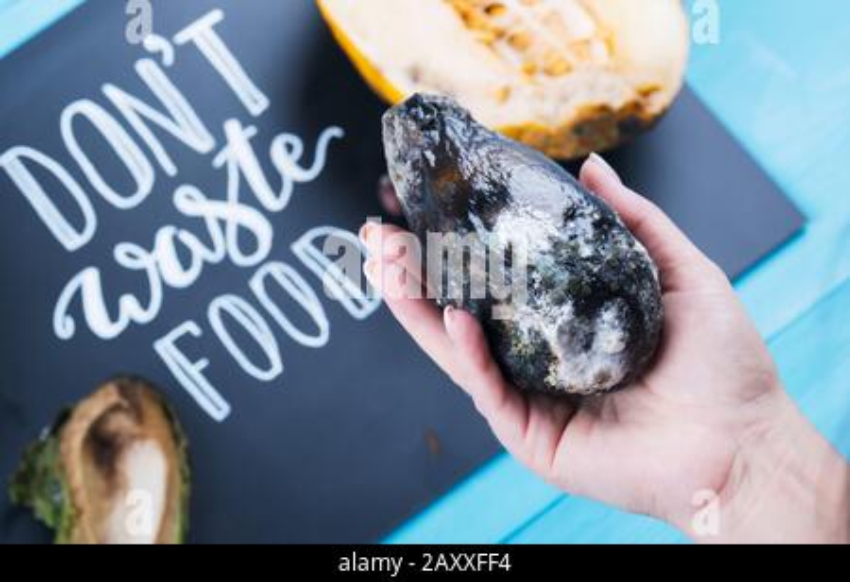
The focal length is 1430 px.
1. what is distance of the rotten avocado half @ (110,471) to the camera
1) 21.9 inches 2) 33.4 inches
1
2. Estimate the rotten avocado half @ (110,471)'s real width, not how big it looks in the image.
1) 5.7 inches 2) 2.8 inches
2
